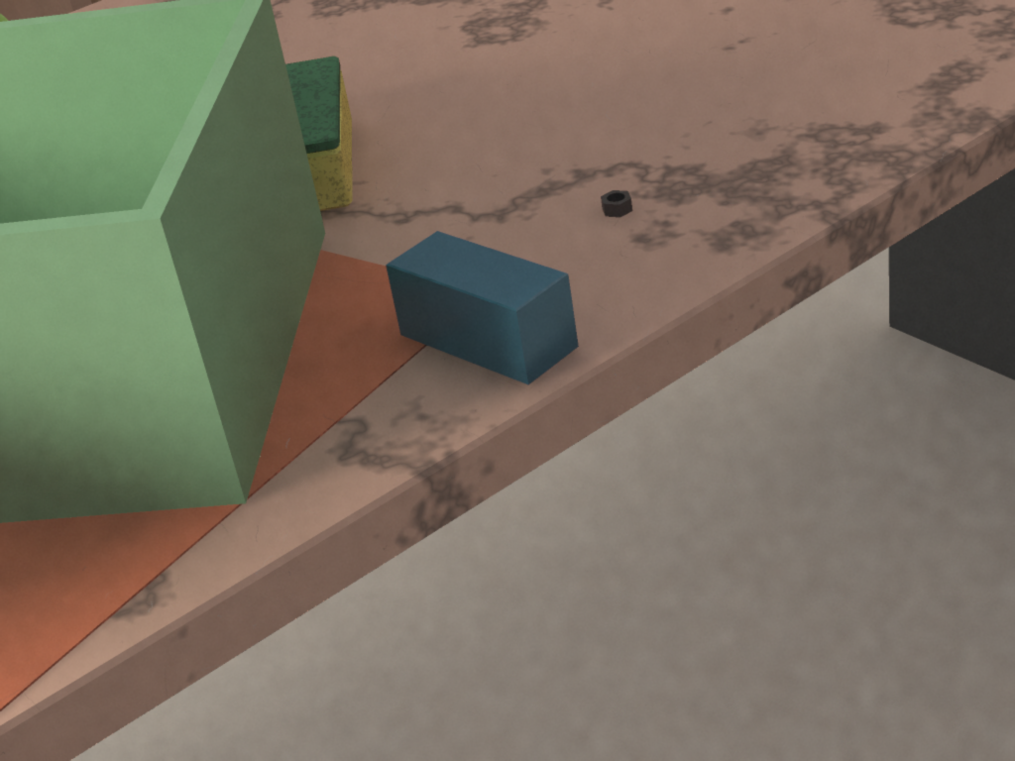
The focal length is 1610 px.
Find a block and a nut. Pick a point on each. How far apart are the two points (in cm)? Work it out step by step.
Block: pixel (484, 306), depth ≈ 61.9 cm
Nut: pixel (617, 203), depth ≈ 72.5 cm
Gap in the image plane ≈ 7.8 cm
Depth gap = 72.5 - 61.9 = 10.6 cm
Distance = √(gap in the image plane² + depth gap²) = √(7.8² + 10.6²) = 13.2 cm
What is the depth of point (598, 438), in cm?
173.8
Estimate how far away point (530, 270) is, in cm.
62.9
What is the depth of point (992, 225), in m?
1.64
